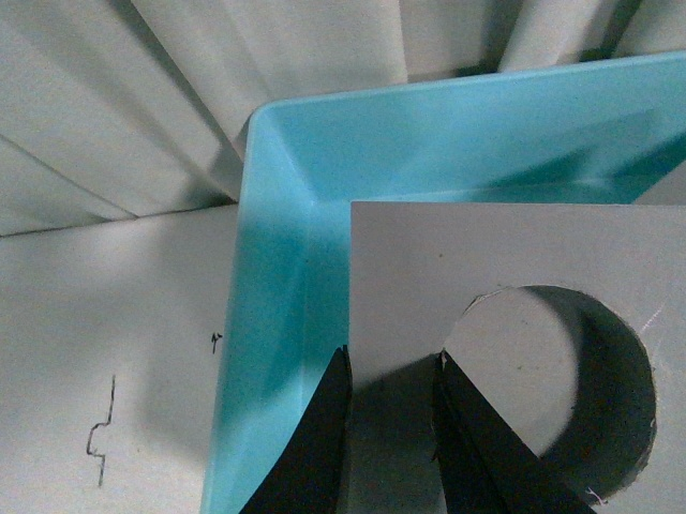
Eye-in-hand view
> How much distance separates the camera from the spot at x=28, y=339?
333 mm.
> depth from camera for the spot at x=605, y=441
99 mm.
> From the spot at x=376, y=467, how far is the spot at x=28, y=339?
352 mm.
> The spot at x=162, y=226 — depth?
352 mm.
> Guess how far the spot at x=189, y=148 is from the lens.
268 mm.
